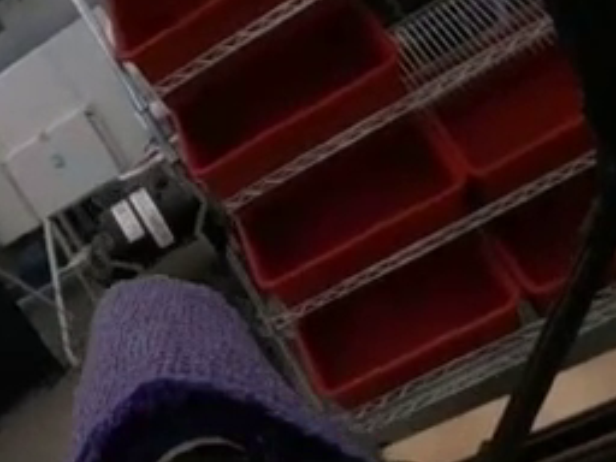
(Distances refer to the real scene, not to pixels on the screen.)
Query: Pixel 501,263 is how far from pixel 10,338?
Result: Approximately 3.48 metres.
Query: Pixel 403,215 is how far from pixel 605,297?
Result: Approximately 0.54 metres.
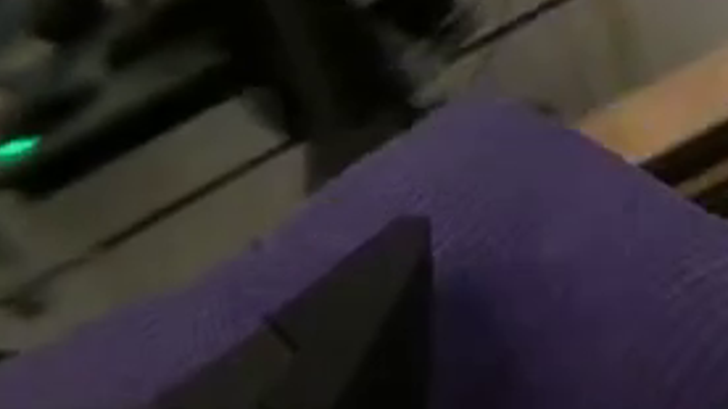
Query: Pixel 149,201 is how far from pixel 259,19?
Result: Approximately 2.15 metres.
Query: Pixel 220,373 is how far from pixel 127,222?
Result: Approximately 2.93 metres.
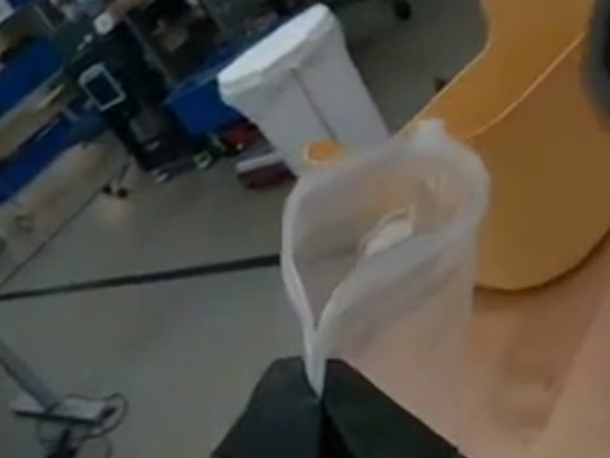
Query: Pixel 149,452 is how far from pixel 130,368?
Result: Approximately 0.56 metres.
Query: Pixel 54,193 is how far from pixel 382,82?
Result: Approximately 2.68 metres.
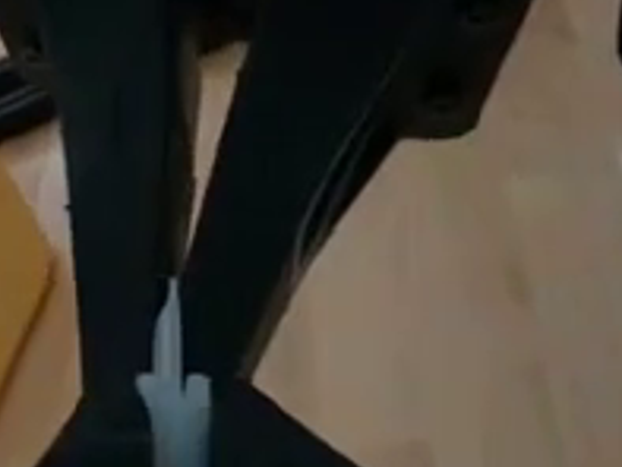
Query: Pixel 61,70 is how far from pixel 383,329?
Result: Approximately 0.32 metres.
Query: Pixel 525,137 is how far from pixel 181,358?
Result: Approximately 0.37 metres.
